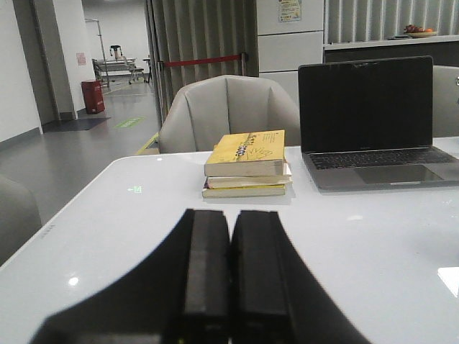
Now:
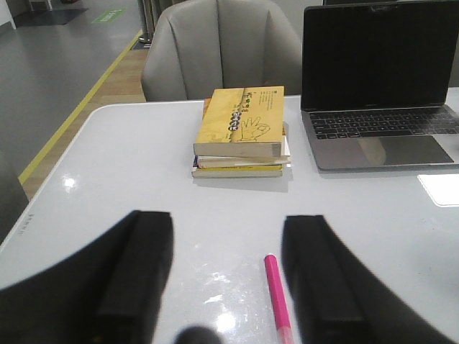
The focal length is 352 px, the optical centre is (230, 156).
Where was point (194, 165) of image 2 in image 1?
[204, 187]
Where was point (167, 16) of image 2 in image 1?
[184, 92]
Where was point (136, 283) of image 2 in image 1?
on the gripper
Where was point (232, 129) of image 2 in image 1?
[239, 155]
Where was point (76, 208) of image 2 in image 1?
[95, 220]
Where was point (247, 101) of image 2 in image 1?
[252, 139]
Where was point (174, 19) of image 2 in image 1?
[189, 93]
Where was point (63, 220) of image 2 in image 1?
[82, 228]
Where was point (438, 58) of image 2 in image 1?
[419, 105]
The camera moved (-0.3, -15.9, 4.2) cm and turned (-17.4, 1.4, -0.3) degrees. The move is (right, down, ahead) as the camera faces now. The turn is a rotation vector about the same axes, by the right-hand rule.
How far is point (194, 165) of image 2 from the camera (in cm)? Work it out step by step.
Match in image 1: (204, 187)
Lens distortion: small
Without the rotation = (204, 187) rotated by (17.4, -1.4, 0.3) degrees = (195, 79)
Disparity in y = 79 - 165 = -86 px
Pixels from centre = 79 - 156 = -77 px
Depth = (focal length * move down - pixels from centre * move ahead) / disparity = (352 * (-15.9) - (-77) * 4.2) / (-86) = (-5596.8 - (-323.4)) / (-86) = -5273.4 / (-86) = 61.3 cm
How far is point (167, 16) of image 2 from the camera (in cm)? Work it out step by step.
Match in image 1: (184, 92)
Lens distortion: small
Without the rotation = (184, 92) rotated by (17.4, -1.4, 0.3) degrees = (170, -30)
Disparity in y = -30 - 16 = -46 px
Pixels from centre = -30 - 156 = -186 px
Depth = (focal length * move down - pixels from centre * move ahead) / disparity = (352 * (-15.9) - (-186) * 4.2) / (-46) = (-5596.8 - (-781.2)) / (-46) = -4815.6 / (-46) = 104.7 cm
